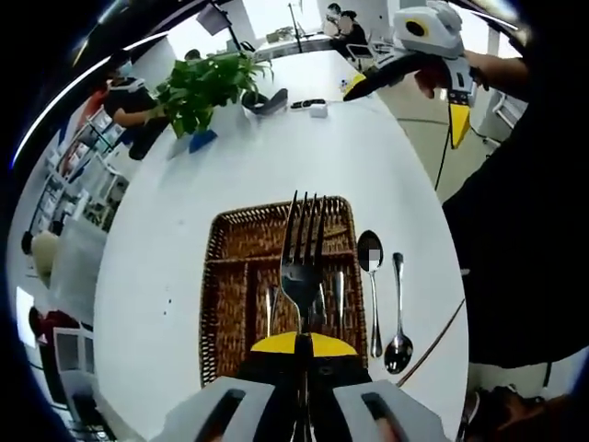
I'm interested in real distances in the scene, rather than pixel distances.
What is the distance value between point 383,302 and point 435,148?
1.723 metres

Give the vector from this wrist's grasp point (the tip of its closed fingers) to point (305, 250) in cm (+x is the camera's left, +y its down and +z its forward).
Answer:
(-0.2, -4.1, 1.3)

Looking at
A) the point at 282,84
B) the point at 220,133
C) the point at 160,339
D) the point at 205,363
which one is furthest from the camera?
the point at 282,84

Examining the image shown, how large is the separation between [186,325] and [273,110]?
26.36 inches

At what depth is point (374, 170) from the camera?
385 millimetres

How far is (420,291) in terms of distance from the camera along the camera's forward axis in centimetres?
27.0

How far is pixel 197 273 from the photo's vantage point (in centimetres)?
35.6

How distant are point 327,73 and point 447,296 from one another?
40.92 inches

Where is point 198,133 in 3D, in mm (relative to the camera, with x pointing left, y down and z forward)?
(390, -383, 551)

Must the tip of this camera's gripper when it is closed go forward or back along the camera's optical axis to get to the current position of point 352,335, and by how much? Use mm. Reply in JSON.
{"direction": "forward", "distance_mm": 133}

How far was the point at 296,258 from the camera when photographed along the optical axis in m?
0.136

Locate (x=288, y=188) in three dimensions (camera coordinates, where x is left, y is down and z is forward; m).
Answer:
(0.036, -0.106, 0.402)

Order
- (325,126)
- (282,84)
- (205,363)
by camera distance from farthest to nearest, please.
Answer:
(282,84) → (325,126) → (205,363)

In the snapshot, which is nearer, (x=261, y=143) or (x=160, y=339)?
(x=160, y=339)

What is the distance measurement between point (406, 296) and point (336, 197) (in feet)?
0.652

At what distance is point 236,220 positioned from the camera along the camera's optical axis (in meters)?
0.360

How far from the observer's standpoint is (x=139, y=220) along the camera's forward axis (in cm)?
48.6

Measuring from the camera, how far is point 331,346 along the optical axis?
0.285ft

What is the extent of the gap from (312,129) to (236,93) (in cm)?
25.3

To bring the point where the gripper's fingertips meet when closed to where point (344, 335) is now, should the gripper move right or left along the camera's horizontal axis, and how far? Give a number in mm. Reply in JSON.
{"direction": "right", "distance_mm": 61}

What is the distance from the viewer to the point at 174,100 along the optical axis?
1.168 ft

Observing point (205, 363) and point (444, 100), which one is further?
point (444, 100)

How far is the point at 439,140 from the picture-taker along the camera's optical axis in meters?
1.342

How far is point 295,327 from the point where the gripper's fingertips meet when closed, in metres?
0.172

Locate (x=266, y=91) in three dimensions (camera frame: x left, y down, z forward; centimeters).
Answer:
(18.0, -67.6, 69.3)

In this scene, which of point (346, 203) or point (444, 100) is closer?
point (346, 203)

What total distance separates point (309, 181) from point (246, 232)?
16.9cm
